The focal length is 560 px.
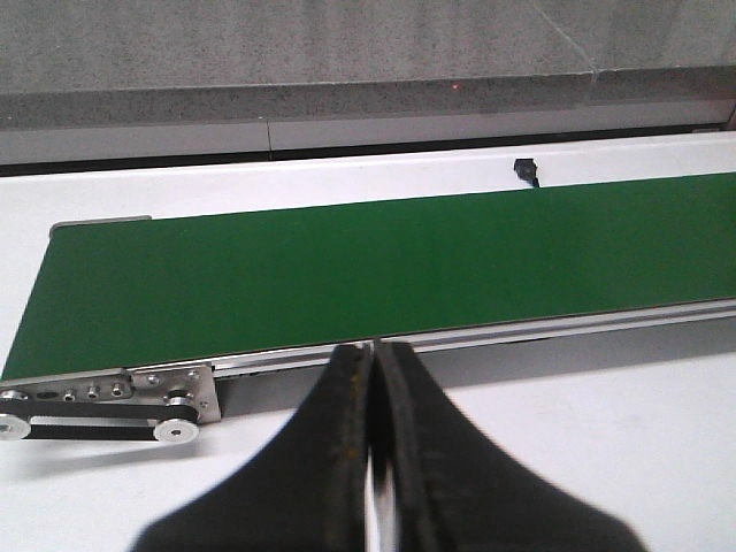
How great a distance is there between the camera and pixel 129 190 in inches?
23.94

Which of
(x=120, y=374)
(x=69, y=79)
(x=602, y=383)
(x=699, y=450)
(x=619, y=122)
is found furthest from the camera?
(x=619, y=122)

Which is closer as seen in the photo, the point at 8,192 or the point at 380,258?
the point at 380,258

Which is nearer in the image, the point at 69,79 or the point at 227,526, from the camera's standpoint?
the point at 227,526

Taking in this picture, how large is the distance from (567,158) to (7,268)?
23.72 inches

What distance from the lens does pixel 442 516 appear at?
0.06 meters

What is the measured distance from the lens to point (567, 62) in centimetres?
64.9

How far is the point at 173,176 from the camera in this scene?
0.63 meters

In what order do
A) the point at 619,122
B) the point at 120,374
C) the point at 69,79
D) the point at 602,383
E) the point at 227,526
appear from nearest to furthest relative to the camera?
the point at 227,526, the point at 120,374, the point at 602,383, the point at 69,79, the point at 619,122

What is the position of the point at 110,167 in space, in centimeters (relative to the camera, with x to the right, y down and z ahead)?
(-29.0, -9.4, 63.9)

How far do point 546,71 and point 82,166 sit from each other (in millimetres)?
528

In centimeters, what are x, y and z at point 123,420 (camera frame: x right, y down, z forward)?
(-15.8, 11.0, 36.7)

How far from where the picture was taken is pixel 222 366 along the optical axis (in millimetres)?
374

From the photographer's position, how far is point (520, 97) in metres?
0.64

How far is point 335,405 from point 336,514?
30 millimetres

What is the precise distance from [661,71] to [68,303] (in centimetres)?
64.5

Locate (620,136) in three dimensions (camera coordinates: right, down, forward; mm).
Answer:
(318, -144, 717)

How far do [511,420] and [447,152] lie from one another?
0.36 meters

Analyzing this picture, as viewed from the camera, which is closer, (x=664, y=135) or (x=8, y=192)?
(x=8, y=192)

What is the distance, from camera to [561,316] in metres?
0.40

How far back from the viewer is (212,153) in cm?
65.1

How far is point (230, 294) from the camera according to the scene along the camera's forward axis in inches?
16.13
